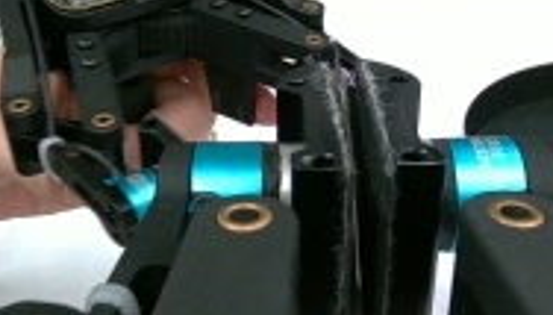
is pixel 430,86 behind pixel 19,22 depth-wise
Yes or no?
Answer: Yes.
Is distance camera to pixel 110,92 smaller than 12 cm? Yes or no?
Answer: No.
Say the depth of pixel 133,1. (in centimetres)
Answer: The distance between the lens and pixel 133,1 is 20.2 cm.
